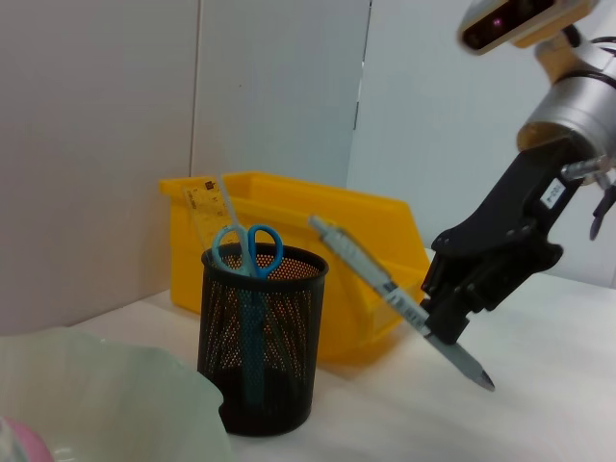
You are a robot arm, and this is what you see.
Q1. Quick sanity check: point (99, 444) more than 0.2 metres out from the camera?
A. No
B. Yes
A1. B. Yes

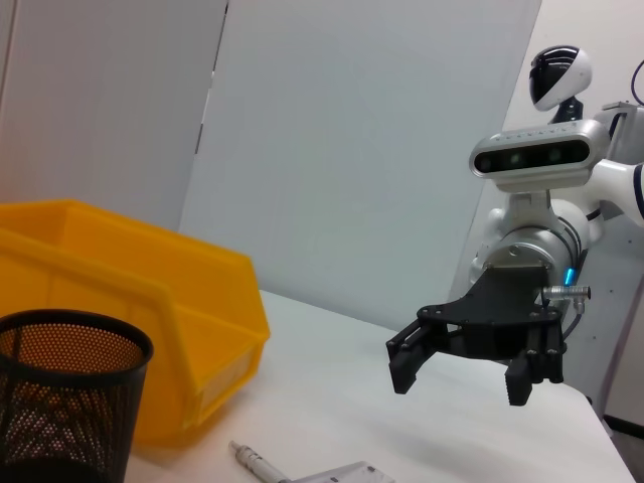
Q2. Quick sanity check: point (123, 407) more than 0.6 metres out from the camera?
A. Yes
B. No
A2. B. No

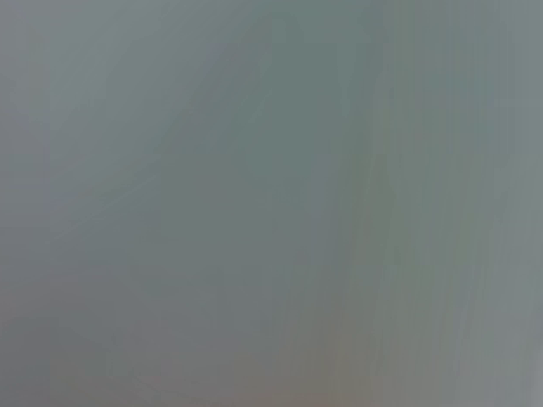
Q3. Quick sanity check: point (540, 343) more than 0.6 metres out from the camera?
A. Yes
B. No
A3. A. Yes

